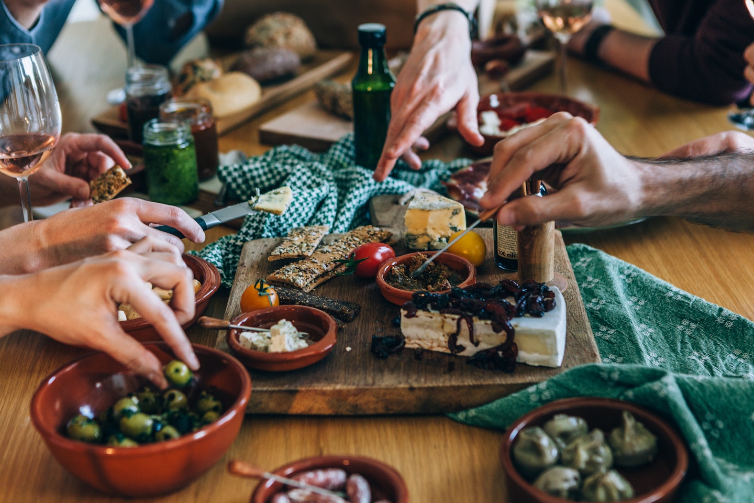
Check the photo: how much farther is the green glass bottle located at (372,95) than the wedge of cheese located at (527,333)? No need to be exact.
40 cm
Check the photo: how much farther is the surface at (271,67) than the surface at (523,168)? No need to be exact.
75 cm
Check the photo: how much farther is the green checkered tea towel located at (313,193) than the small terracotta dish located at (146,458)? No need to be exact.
41 cm
